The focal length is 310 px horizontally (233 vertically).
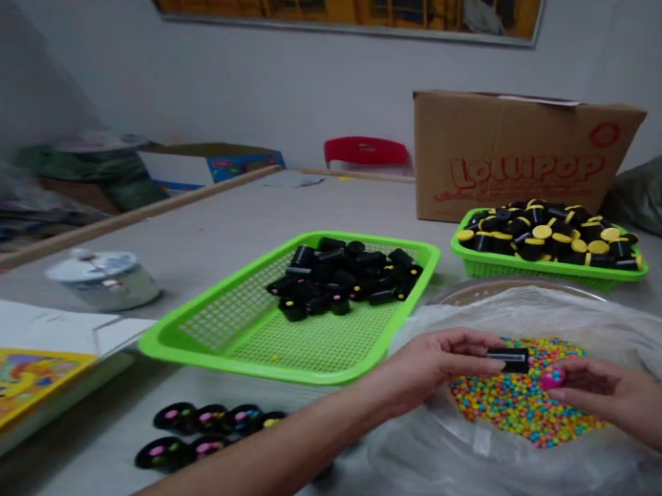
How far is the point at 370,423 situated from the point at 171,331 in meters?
0.290

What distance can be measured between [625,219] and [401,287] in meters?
0.777

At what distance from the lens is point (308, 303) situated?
0.527m

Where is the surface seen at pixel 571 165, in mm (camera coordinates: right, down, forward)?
(505, -259, 566)

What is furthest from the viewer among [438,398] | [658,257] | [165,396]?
[658,257]

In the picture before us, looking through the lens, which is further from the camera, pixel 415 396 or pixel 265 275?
pixel 265 275

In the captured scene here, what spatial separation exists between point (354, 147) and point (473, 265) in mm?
1504

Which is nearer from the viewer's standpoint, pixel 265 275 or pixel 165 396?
pixel 165 396

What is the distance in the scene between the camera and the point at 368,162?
6.298ft

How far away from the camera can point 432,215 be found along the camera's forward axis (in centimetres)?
80.1

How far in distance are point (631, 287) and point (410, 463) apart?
0.510 m

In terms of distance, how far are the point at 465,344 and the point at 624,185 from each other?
2.878ft

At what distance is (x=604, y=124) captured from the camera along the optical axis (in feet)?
1.583

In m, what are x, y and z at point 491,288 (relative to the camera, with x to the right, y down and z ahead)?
(0.224, 0.078, 0.411)

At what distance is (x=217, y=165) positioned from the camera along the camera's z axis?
169.0 centimetres

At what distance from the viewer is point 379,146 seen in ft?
6.083

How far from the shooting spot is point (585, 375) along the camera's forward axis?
0.704 feet

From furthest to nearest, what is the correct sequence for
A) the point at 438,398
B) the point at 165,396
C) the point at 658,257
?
the point at 658,257 → the point at 165,396 → the point at 438,398

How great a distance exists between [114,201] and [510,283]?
186.4 centimetres

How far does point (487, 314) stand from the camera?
1.080 ft

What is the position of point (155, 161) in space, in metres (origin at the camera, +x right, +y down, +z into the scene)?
(-0.662, -0.469, 1.786)

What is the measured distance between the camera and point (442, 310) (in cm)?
33.3
